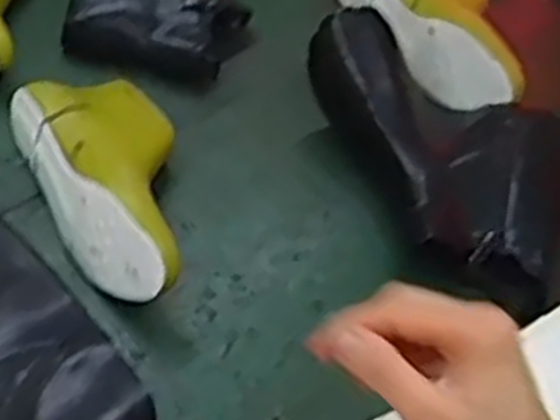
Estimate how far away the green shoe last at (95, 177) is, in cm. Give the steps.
Endpoints: (123, 79), (123, 301)
Real size ≈ 16.8 cm
Size in the image = 301 − 79 = 222 px
Focal length ≈ 970 px
Distance from the camera = focal length × real size / size in the image = 970 × 16.8 / 222 = 73.4 cm
